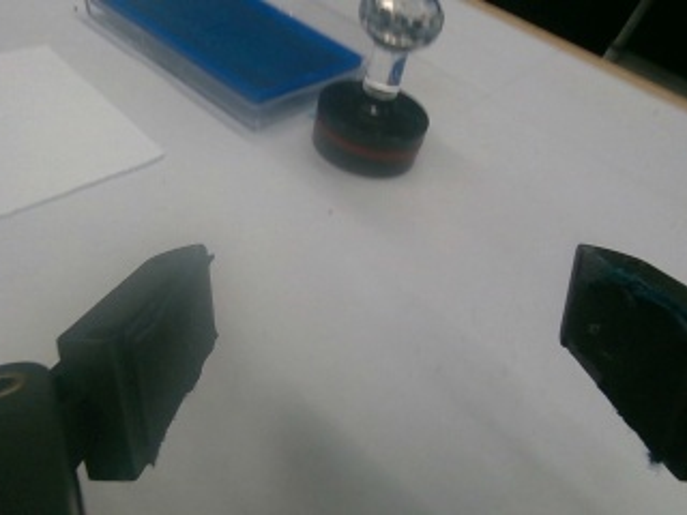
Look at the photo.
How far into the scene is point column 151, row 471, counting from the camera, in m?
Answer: 0.116
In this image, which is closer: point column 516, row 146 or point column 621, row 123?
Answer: point column 516, row 146
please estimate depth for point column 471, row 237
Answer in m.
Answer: 0.203
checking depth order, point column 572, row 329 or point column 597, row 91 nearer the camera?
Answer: point column 572, row 329
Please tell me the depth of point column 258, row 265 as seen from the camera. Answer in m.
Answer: 0.167
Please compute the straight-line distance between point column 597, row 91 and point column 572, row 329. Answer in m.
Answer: 0.333
